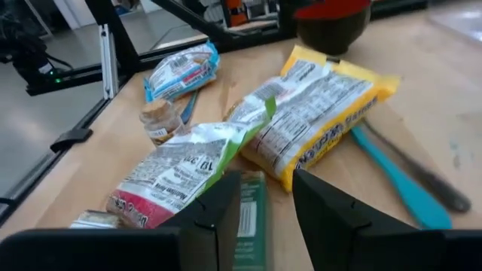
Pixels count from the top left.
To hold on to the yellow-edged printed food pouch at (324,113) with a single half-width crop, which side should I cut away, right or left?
left
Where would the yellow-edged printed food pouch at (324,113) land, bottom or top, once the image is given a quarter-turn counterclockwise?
top
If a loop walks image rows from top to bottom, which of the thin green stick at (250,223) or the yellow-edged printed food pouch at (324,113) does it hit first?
the yellow-edged printed food pouch
